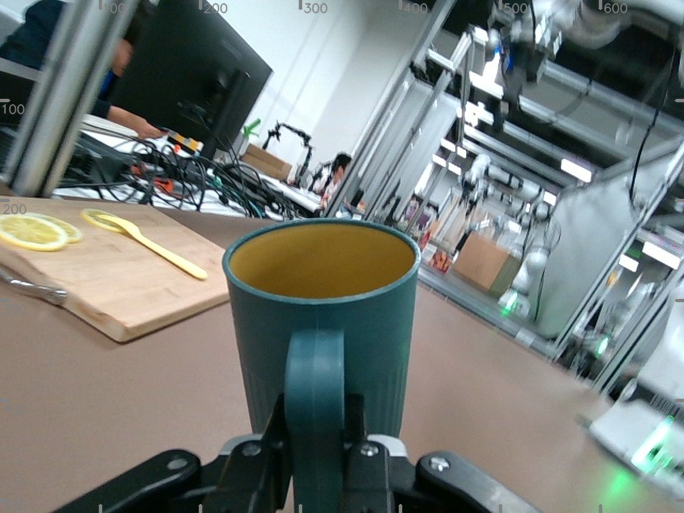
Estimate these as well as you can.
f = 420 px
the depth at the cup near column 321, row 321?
About 12.8 cm.

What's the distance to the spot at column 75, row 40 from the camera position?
44.5 cm from the camera.

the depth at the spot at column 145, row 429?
It's about 27.4 cm away.

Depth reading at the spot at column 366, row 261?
Close to 19.2 cm.

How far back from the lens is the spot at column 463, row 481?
10.2 cm or so.

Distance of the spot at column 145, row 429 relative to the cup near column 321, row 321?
Looks like 21.5 cm.

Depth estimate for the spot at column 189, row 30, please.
That's 92.8 cm.

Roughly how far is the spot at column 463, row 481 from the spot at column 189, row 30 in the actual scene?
107.6 cm or so.

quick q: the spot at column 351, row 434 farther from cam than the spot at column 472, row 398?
nope

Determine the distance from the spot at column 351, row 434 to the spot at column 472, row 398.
Approximately 61.7 cm.

